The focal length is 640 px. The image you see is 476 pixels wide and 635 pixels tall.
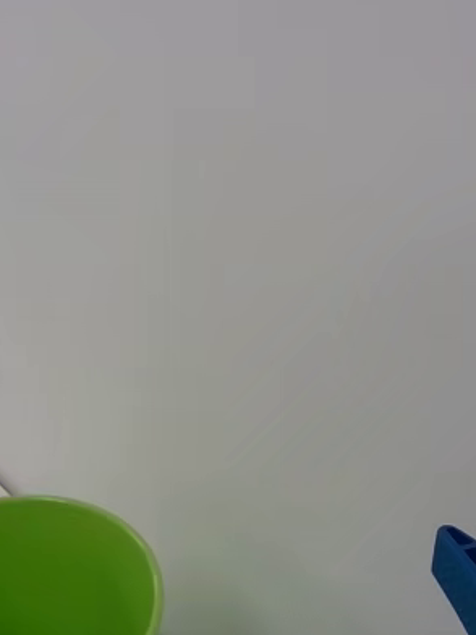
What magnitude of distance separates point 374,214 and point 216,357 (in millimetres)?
160

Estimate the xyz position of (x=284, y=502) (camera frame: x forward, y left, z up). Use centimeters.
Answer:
(42.1, -3.1, -12.4)

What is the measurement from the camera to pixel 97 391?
554mm

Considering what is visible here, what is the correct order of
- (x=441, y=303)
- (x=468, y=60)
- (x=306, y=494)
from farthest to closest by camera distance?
(x=306, y=494) > (x=441, y=303) > (x=468, y=60)

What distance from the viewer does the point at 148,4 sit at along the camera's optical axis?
0.385 metres

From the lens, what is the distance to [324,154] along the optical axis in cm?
33.1

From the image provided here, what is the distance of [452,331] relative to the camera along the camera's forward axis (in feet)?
1.011

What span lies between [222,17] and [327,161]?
0.327ft

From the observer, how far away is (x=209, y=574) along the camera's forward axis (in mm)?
498

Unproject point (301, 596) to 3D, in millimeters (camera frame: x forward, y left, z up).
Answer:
(426, -44, -192)

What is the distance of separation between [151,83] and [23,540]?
299 millimetres

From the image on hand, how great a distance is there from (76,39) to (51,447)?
39.5cm

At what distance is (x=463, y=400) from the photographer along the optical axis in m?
0.314

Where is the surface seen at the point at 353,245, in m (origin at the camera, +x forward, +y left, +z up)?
(0.333, -0.058, 0.036)

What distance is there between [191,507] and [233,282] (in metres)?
0.198

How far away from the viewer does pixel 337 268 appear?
0.344 metres

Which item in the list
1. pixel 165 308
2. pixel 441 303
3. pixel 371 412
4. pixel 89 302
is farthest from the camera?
pixel 89 302

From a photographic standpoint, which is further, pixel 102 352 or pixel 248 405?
pixel 102 352

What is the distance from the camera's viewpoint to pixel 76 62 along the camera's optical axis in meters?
0.448

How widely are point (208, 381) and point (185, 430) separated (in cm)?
5.4

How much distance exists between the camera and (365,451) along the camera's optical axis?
1.199 feet

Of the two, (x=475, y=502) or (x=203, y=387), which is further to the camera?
(x=203, y=387)

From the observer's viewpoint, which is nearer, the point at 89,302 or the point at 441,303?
the point at 441,303
